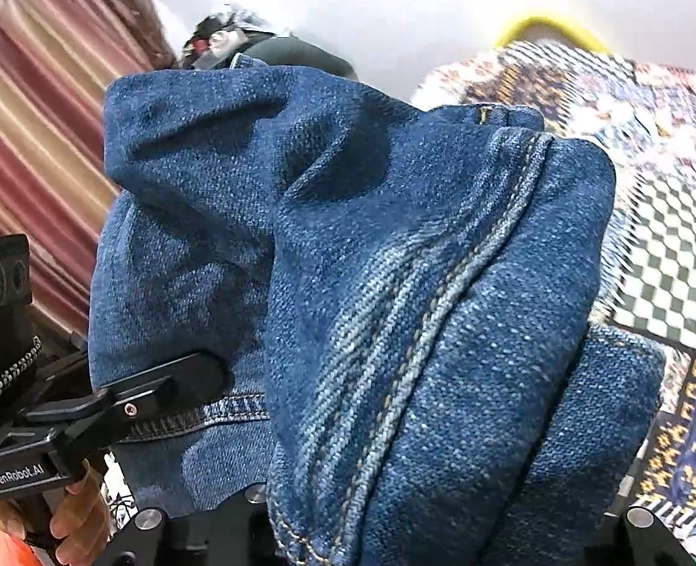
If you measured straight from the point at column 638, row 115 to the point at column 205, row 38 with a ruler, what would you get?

approx. 1.751 metres

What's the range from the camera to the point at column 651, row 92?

approx. 0.389 metres

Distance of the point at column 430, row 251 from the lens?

approx. 0.064 metres

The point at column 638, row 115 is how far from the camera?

approx. 0.378 metres

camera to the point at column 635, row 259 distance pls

approx. 0.251 metres

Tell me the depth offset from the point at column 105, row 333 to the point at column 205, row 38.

approx. 1.274 metres

